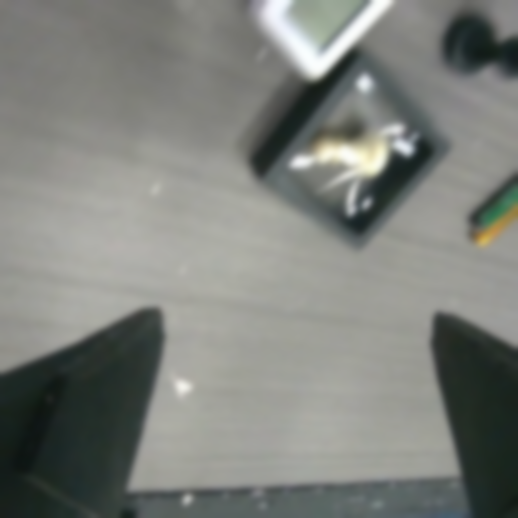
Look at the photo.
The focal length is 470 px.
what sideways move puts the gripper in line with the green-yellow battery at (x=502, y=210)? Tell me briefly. Looks like 12.0cm right.
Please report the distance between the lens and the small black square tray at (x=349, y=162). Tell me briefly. I'd estimate 21.4cm.
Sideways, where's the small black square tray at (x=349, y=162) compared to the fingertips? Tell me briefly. My estimate is 2.4cm right.
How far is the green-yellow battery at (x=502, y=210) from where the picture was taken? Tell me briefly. The camera is 27.4cm from the green-yellow battery at (x=502, y=210).
